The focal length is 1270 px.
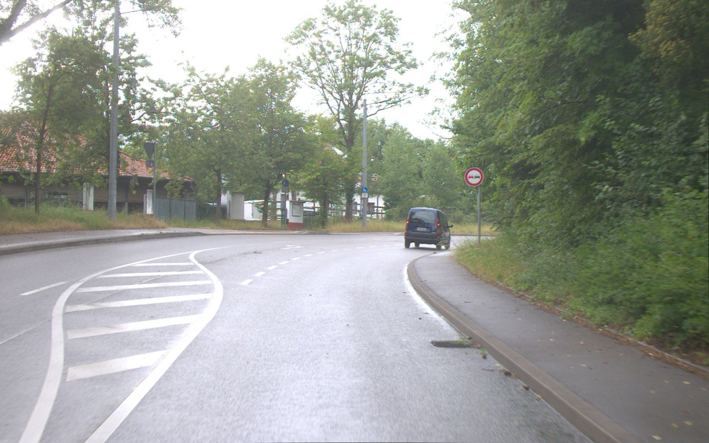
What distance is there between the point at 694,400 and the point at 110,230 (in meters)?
34.9

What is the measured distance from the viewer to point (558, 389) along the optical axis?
996 centimetres

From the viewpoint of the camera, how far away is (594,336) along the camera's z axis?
13964mm

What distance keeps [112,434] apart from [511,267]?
15.6 metres

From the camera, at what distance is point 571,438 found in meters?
8.30

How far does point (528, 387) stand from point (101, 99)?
3517cm

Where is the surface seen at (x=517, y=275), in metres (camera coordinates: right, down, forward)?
(2.77, 0.98, 21.17)

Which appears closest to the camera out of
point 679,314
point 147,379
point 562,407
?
point 562,407

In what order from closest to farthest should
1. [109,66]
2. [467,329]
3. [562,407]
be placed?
[562,407] → [467,329] → [109,66]

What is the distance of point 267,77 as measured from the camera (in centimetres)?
7042

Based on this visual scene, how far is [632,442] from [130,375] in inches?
188

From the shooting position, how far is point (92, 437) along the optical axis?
810cm

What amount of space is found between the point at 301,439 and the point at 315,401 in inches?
65.6

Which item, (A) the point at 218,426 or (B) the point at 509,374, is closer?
(A) the point at 218,426

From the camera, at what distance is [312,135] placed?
69246 mm

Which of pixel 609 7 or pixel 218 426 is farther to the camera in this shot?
pixel 609 7

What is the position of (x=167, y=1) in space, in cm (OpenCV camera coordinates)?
(-623, -723, 4265)

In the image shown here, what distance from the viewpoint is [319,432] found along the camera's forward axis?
8.45 m

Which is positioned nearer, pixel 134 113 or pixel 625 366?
pixel 625 366

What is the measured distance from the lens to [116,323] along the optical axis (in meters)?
15.0

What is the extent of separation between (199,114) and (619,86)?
116 feet

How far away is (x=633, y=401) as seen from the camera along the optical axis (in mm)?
9255

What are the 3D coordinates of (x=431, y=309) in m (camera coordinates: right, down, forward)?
(1.19, 1.38, 19.08)
